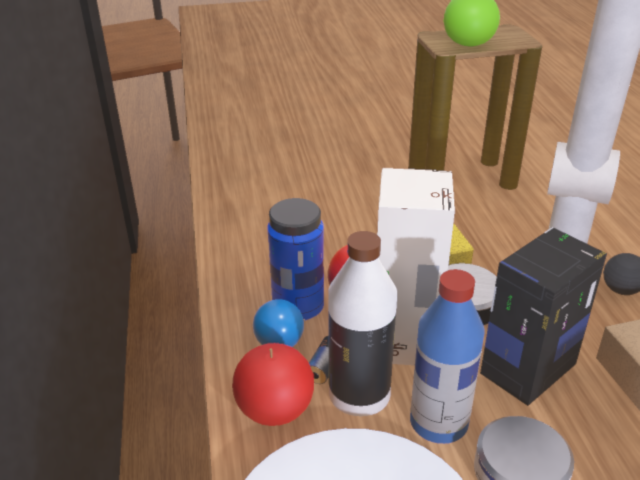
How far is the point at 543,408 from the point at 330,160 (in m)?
0.559

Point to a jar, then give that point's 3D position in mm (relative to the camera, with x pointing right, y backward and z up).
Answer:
(297,254), at (-24, -768, -16)

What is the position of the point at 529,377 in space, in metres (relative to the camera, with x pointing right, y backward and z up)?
(0.208, -0.704, -0.136)

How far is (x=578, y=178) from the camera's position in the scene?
31.00 inches

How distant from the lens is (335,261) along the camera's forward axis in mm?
826

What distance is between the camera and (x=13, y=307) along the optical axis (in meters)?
0.871

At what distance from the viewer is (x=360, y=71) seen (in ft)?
4.735

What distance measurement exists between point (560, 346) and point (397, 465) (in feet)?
0.673

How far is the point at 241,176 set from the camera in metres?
1.106

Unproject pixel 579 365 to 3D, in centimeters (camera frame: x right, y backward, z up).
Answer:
(28.2, -77.0, -13.6)

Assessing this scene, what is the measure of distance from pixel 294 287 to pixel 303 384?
0.478 feet

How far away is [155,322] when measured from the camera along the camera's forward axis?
1853 millimetres

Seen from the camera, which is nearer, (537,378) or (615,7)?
(615,7)

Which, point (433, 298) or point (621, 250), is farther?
point (621, 250)

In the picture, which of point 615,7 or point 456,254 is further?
point 456,254

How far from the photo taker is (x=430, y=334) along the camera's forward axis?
62.2cm

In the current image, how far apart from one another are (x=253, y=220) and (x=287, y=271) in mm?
238

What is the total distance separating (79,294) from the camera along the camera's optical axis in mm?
1276
